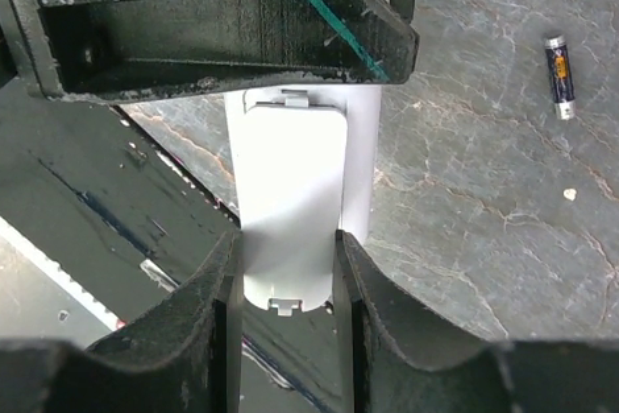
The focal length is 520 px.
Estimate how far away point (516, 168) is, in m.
0.283
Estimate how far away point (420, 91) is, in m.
0.277
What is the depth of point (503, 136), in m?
0.279
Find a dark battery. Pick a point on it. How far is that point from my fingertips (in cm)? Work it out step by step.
Where the fingertips would meet: at (288, 240), depth ≈ 14.9 cm
Dark battery: at (555, 44), depth ≈ 25.1 cm
Forward = object depth - fingertip depth = 25.1 - 14.9 = 10.2 cm
Right of the fingertips ≈ 12.9 cm
Down from the fingertips ≈ -8.4 cm
Straight-line distance = sqrt(forward^2 + right^2 + down^2) = sqrt(10.2^2 + 12.9^2 + (-8.4)^2) = 18.5 cm
